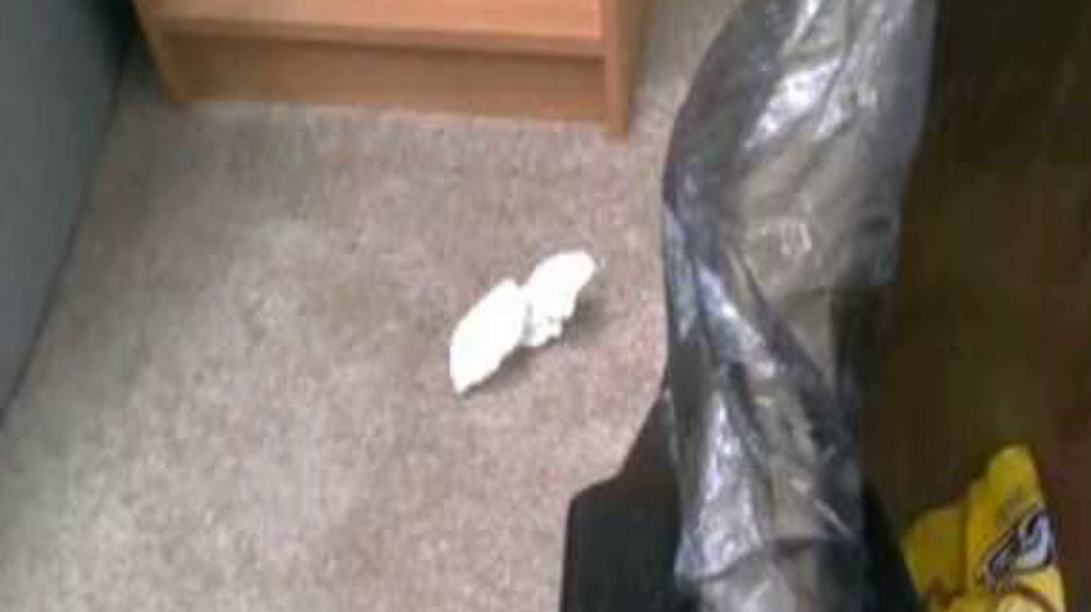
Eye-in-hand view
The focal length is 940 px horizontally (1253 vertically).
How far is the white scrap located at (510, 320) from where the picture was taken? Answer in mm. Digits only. 663
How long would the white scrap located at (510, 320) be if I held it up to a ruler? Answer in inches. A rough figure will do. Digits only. 4
